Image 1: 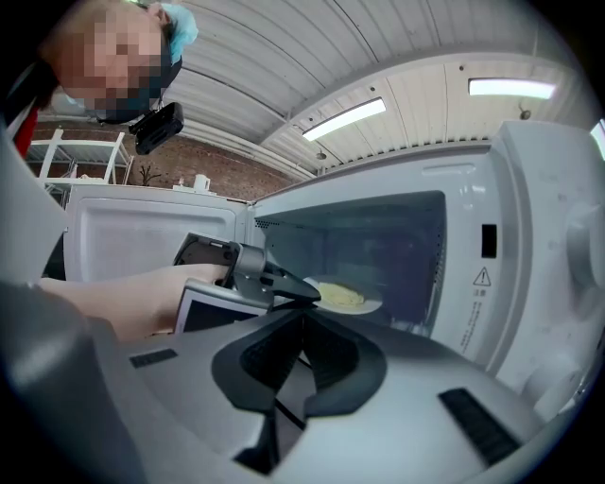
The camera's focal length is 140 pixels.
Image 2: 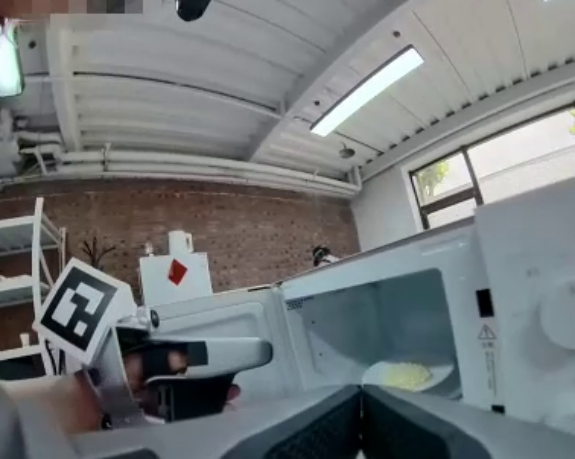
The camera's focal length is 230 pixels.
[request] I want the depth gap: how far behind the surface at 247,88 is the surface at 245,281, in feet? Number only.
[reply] 1.8
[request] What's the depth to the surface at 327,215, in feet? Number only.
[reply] 11.1
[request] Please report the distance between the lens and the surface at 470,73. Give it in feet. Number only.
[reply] 5.2
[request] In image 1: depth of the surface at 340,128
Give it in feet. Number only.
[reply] 5.9
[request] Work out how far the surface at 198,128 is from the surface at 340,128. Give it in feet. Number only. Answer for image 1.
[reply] 6.6
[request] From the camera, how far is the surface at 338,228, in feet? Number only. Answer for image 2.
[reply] 11.2
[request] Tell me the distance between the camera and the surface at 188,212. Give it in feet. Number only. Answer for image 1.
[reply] 0.6
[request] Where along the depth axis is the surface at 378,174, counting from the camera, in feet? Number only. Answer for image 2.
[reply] 10.7
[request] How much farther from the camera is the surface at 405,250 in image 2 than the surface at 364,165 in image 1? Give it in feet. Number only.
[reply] 0.2
